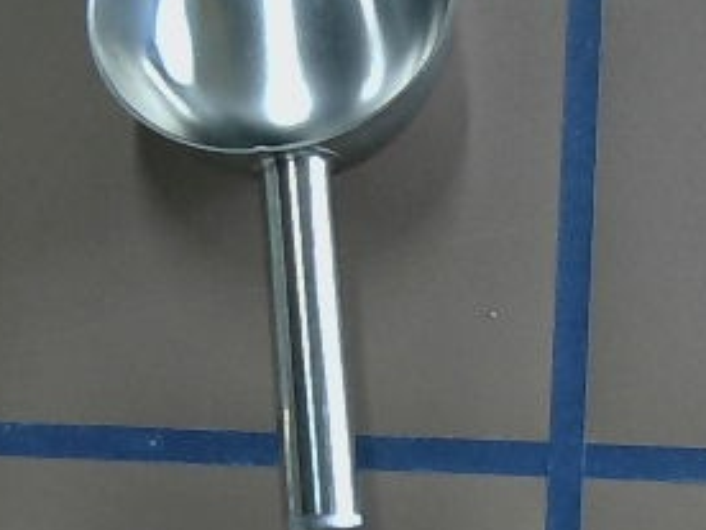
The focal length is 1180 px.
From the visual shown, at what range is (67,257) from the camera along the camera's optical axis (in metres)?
0.362

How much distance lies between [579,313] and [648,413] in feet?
0.114

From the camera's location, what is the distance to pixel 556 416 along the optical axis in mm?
330

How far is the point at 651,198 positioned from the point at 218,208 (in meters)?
0.126

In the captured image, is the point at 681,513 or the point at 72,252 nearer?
the point at 681,513

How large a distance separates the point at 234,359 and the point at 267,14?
9.7 cm

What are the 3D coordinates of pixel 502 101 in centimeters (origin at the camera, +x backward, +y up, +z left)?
(-34.5, 4.8, -4.3)

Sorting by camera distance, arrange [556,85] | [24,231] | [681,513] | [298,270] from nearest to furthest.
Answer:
1. [298,270]
2. [681,513]
3. [556,85]
4. [24,231]

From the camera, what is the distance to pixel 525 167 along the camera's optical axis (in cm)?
34.2

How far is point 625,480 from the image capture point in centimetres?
32.5

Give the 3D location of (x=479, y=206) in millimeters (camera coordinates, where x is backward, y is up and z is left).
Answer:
(-343, 17, -37)

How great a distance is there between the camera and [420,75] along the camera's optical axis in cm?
30.3

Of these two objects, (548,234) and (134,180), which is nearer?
(548,234)

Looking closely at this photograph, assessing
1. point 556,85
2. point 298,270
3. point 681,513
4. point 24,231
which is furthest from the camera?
point 24,231

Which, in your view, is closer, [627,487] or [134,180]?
[627,487]

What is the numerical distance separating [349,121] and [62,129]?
9.5cm

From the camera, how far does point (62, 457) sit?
35.4 centimetres

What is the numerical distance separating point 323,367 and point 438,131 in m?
0.090

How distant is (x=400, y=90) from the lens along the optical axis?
302 mm

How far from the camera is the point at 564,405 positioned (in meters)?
0.331

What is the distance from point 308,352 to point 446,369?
2.30 inches

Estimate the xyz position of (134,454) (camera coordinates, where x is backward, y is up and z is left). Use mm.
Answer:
(-351, -55, 62)

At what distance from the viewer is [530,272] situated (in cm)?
33.7
